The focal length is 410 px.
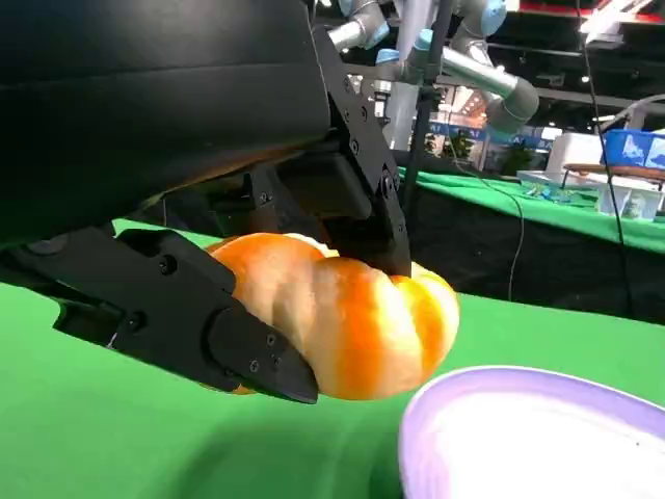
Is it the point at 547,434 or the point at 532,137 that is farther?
the point at 532,137

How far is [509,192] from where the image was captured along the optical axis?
872mm

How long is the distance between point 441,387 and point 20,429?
207 millimetres

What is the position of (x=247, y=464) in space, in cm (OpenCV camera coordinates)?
(-4.2, 9.8, 18.7)

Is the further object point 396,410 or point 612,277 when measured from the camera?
point 612,277

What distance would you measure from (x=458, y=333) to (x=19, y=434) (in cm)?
31.4

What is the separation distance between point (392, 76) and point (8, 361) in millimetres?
1370

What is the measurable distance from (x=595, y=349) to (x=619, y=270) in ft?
1.635

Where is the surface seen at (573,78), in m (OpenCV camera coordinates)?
(3.054, -2.255, 5.269)

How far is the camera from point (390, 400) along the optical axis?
252mm

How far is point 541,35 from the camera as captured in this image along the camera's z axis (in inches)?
202.44

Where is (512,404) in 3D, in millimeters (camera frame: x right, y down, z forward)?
(106, 94, 246)

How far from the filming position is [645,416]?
238 mm

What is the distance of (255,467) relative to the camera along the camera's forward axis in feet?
0.608

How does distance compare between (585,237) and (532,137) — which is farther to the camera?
(532,137)

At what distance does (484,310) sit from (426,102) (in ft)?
1.515

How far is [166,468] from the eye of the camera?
0.178 m

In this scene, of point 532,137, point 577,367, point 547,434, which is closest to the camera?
point 547,434

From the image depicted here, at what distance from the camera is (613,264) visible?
769mm

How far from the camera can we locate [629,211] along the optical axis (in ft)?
2.560

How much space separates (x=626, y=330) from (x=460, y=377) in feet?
1.022

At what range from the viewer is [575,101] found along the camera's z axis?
5332 mm

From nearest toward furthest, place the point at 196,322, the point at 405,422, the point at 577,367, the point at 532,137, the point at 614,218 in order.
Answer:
the point at 196,322, the point at 405,422, the point at 577,367, the point at 614,218, the point at 532,137
